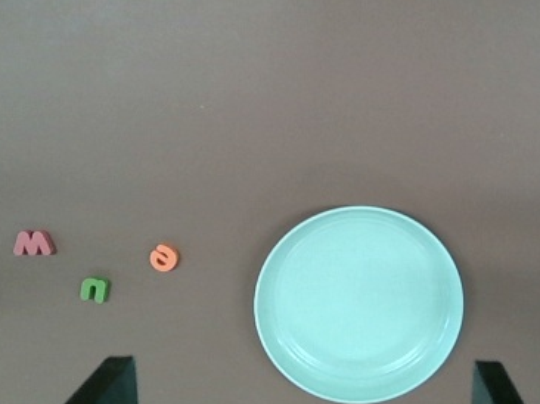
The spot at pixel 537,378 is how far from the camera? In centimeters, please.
Approximately 55.9 centimeters.
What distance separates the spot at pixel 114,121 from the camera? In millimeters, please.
Approximately 562 millimeters.
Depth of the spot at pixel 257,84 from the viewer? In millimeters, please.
Approximately 535 millimeters.
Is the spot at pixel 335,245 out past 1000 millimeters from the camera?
No.
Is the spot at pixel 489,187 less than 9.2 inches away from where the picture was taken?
No.
